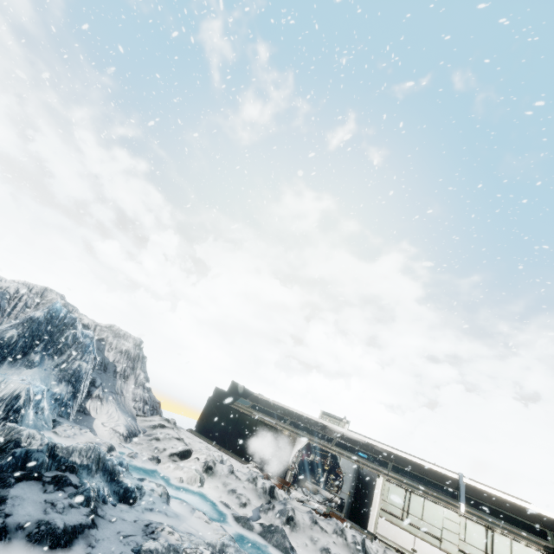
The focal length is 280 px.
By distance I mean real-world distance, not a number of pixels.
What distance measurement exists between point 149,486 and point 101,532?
375 centimetres

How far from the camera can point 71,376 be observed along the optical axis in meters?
16.0

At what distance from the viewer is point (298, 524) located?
12.9m

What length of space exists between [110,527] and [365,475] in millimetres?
14348

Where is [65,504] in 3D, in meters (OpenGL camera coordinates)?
(-5.27, -5.66, -6.90)

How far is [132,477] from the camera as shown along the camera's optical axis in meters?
10.7

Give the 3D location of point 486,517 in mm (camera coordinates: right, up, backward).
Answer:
(10583, -12161, -14023)

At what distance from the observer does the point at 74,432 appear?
508 inches

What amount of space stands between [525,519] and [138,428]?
22.0m

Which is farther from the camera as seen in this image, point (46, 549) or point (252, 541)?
point (252, 541)

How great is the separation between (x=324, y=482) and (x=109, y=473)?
63.7 feet

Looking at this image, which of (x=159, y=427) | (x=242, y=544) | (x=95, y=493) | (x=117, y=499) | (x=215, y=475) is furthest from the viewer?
(x=159, y=427)

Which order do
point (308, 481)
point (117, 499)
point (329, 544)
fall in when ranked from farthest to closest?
point (308, 481) > point (329, 544) > point (117, 499)

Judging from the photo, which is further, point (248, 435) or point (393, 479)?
point (248, 435)

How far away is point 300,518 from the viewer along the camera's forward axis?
13.3 meters

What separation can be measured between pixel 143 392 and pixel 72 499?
1521 centimetres

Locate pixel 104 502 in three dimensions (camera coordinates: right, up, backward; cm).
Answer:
(-512, -668, -821)

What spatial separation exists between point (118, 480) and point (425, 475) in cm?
1720

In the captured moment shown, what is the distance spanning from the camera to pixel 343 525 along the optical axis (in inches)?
564

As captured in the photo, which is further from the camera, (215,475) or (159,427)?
(159,427)

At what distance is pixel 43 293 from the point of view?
20.8 metres

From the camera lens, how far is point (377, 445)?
1962 cm

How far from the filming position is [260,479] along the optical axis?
605 inches
